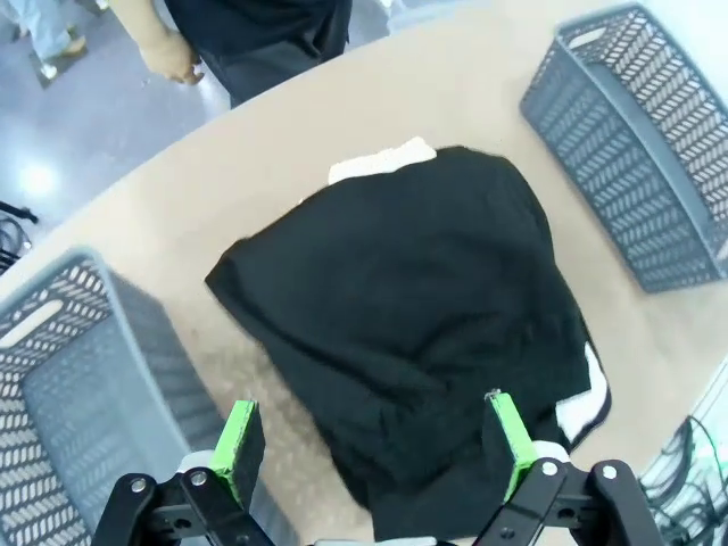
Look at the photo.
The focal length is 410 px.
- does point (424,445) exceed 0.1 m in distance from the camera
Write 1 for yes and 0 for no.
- 1
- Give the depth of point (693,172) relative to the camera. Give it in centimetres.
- 42.8 cm
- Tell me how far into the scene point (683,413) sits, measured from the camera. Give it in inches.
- 14.8 in
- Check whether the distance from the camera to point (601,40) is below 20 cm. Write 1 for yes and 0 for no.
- 0
